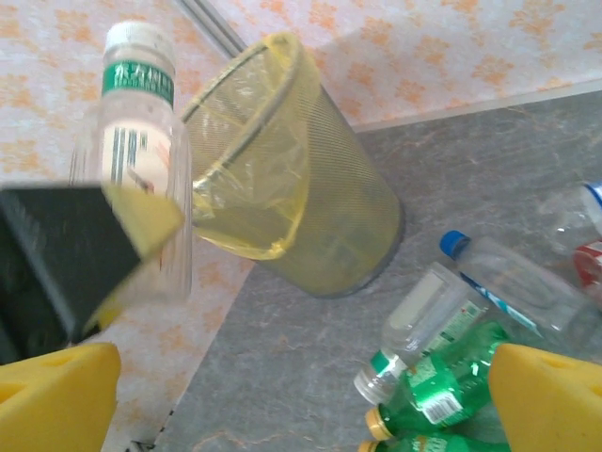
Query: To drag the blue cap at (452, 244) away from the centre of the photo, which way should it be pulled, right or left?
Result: right
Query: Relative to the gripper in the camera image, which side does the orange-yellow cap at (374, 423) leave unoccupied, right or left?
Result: left
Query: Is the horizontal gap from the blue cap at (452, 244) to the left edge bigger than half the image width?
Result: yes
